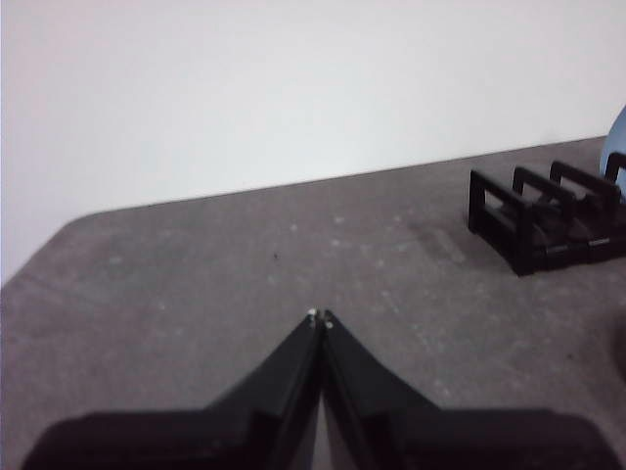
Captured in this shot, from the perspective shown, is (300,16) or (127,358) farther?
(300,16)

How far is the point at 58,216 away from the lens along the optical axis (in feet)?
2.436

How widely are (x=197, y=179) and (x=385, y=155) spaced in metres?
0.330

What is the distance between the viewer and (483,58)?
742 millimetres

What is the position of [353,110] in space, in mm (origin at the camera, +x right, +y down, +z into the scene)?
(56, -210, 744)

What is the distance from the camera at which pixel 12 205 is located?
2.368 ft

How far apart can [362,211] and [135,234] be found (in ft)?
1.090

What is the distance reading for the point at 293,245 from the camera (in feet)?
1.841

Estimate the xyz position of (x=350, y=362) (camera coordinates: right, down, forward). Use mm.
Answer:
(7, 28, 97)

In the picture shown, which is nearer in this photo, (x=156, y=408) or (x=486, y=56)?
(x=156, y=408)

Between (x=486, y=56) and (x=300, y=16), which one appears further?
(x=486, y=56)

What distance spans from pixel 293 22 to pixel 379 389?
0.691 meters

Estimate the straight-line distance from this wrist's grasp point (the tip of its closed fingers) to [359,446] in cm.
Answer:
5.9

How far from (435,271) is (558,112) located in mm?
526

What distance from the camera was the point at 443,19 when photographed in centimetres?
70.7

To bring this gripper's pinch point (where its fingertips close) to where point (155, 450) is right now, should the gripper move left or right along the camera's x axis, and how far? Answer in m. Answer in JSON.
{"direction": "left", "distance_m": 0.019}

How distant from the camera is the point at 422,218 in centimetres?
59.0

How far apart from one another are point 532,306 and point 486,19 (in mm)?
525

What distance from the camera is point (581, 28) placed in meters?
0.747

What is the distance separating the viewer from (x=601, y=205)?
0.462m

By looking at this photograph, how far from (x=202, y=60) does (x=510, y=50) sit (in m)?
0.500

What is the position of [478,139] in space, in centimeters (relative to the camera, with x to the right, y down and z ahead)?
(28.5, -17.3, 80.2)

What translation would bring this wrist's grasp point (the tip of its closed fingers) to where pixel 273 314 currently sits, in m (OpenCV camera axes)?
(-0.045, 0.050, 0.299)

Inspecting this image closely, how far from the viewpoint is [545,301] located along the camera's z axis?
40.6 cm

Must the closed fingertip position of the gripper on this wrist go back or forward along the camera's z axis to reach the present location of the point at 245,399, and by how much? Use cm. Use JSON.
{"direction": "back", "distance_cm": 5.1}

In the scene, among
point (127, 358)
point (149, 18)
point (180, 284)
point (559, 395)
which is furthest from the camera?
point (149, 18)

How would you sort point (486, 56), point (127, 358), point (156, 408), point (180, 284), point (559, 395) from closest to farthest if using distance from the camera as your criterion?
point (559, 395) → point (156, 408) → point (127, 358) → point (180, 284) → point (486, 56)
